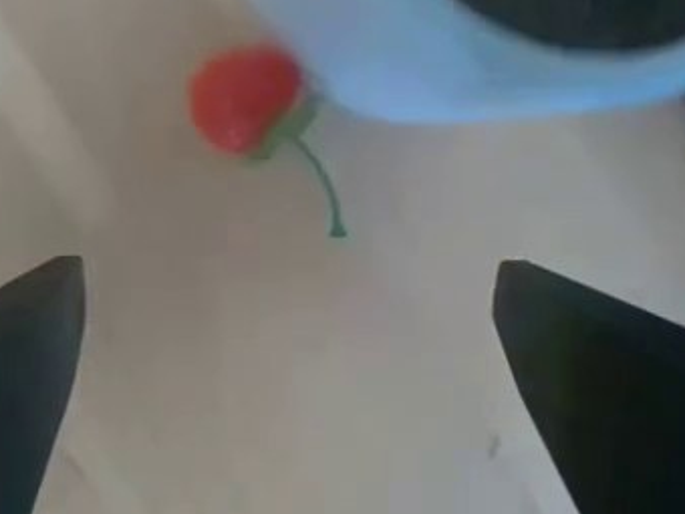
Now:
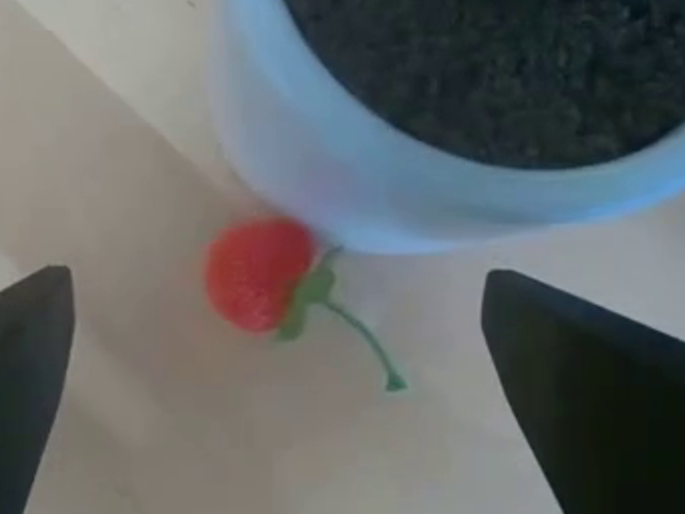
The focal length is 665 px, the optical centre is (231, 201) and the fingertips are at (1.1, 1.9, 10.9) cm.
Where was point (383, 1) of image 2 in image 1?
out of view
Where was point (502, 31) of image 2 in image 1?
out of view
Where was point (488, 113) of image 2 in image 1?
out of view
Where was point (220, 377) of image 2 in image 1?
[181, 184]
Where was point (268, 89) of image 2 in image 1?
out of view
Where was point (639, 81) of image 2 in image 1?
out of view
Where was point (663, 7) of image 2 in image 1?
out of view
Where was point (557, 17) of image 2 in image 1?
out of view
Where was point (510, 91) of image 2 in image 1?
out of view
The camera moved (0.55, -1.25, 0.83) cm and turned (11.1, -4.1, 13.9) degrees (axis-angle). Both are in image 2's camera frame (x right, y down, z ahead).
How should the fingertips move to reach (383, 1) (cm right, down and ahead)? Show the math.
Match in image 1: out of view, so can't triangulate
Depth ≈ 10.1 cm
Right of the camera = (x - centre x) × depth / focal length = (383 - 231) × 10.1 / 665 = 2.3 cm
Down from the camera = (y - centre y) × depth / focal length = (1 - 201) × 10.1 / 665 = -3.0 cm
From the fingertips = (right, down, depth) - fingertips = (2.3, -3.0, 10.1) - (1.1, 1.9, 10.9) = (1.2, -4.9, -0.8) cm
Between the fingers? no
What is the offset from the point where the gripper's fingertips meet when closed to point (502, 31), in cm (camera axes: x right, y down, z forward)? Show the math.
Match in image 1: out of view, so can't triangulate
Depth ≈ 9.9 cm
Right of the camera = (x - centre x) × depth / focal length = (502 - 231) × 9.9 / 665 = 4.0 cm
Down from the camera = (y - centre y) × depth / focal length = (31 - 201) × 9.9 / 665 = -2.5 cm
From the fingertips = (right, down, depth) - fingertips = (4.0, -2.5, 9.9) - (1.1, 1.9, 10.9) = (2.9, -4.4, -1.0) cm
Between the fingers? no
